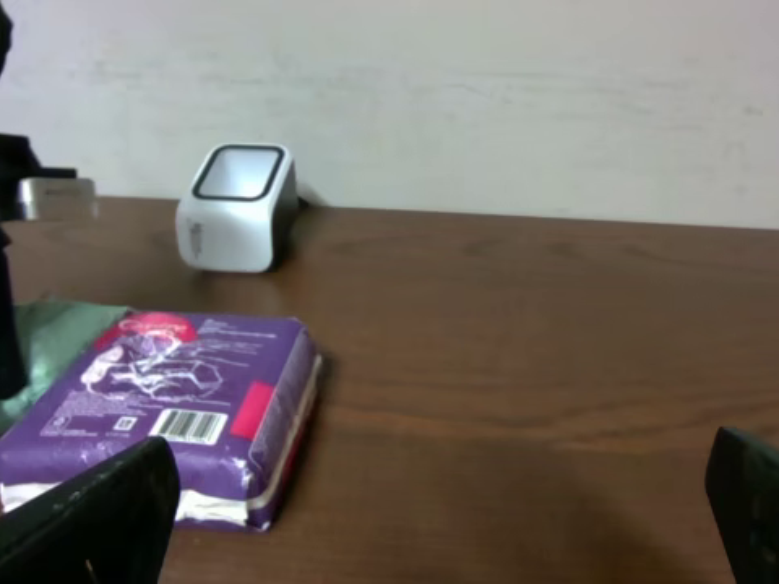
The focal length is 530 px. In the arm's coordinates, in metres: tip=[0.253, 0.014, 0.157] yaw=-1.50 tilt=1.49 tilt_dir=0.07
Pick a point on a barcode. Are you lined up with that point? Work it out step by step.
Barcode: at (187, 427)
Where the gripper would land if it went straight down: below the picture
Error right in the picture ≈ -0.114 m
Error up in the picture ≈ 0.113 m
Picture right, in the arm's axes = (cos(yaw), sin(yaw)) = (cos(-1.50), sin(-1.50)) = (0.071, -0.997)
Picture up, in the arm's axes = (-sin(yaw), cos(yaw)) = (0.997, 0.071)
Move = error right × picture right + error up × picture up = -0.114 × (0.071, -0.997) + 0.113 × (0.997, 0.071) = (0.105, 0.122) m
Goal = tip + move = (0.253, 0.014) + (0.105, 0.122) = (0.358, 0.136) m
Distance to move = √(0.105² + 0.122²) = 0.161 m
Lined up (within 0.02 m)? 0.161 ≥ 0.02, so no
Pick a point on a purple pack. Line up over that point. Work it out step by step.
Purple pack: at (198, 380)
Where the gripper would land if it went straight down: below the picture
Error right in the picture ≈ -0.120 m
Error up in the picture ≈ 0.144 m
Picture right, in the arm's axes = (cos(yaw), sin(yaw)) = (cos(-1.50), sin(-1.50)) = (0.071, -0.997)
Picture up, in the arm's axes = (-sin(yaw), cos(yaw)) = (0.997, 0.071)
Move = error right × picture right + error up × picture up = -0.120 × (0.071, -0.997) + 0.144 × (0.997, 0.071) = (0.135, 0.130) m
Goal = tip + move = (0.253, 0.014) + (0.135, 0.130) = (0.388, 0.144) m
Distance to move = √(0.135² + 0.130²) = 0.187 m
Lined up before moving (within 0.02 m)? 0.187 ≥ 0.02, so no
